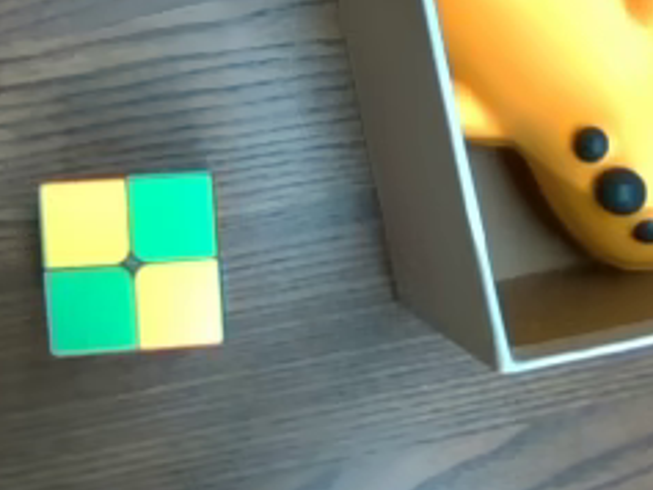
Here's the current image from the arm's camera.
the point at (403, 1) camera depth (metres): 0.221
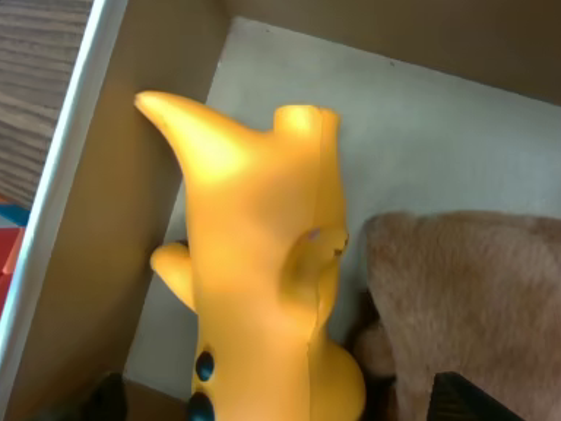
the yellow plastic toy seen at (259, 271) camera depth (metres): 0.153
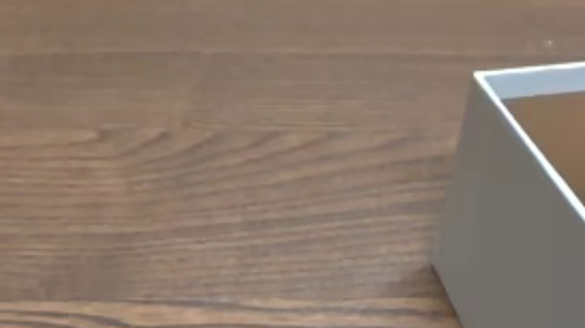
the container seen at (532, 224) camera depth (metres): 0.231
